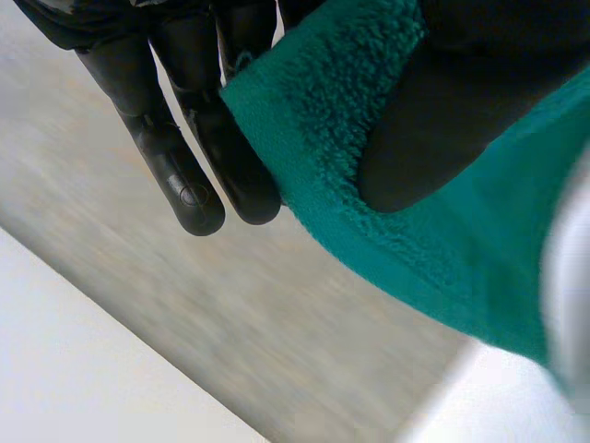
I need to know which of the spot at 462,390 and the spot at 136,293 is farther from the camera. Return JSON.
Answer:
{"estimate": "spot at 136,293"}
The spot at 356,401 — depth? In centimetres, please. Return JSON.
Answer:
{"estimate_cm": 55.0}
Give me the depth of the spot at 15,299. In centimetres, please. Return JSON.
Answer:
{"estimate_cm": 54.0}
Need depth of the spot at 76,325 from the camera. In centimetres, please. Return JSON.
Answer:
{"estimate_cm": 55.4}
